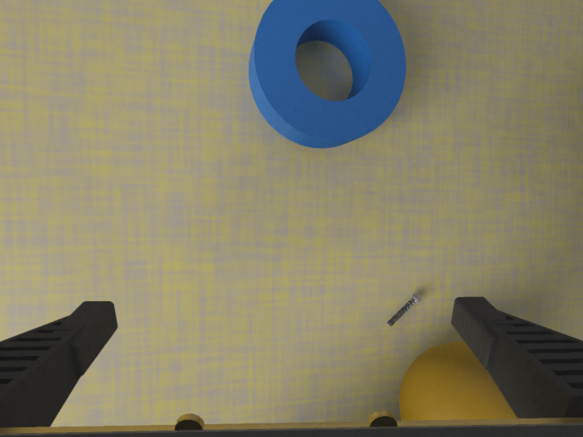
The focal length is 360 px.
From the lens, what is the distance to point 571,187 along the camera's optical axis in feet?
0.646

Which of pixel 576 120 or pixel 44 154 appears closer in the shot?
pixel 44 154

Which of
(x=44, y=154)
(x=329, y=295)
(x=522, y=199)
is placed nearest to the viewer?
(x=44, y=154)

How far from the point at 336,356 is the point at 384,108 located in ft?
0.375

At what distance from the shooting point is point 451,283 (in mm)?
182

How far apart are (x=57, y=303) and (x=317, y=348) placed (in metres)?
0.111

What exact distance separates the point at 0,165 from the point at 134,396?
0.345 feet

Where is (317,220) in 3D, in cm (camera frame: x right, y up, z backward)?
(1.2, -0.1, -16.4)

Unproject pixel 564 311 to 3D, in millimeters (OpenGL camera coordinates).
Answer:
(152, -52, -199)

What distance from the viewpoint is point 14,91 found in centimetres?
13.5

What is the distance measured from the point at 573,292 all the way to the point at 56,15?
282mm

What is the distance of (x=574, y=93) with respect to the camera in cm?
19.5

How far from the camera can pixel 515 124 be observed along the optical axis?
0.187 metres

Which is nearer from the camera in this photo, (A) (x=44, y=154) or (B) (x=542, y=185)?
(A) (x=44, y=154)

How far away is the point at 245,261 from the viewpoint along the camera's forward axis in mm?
157

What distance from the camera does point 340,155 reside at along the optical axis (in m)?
0.165

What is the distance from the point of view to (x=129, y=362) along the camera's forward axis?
0.148 m
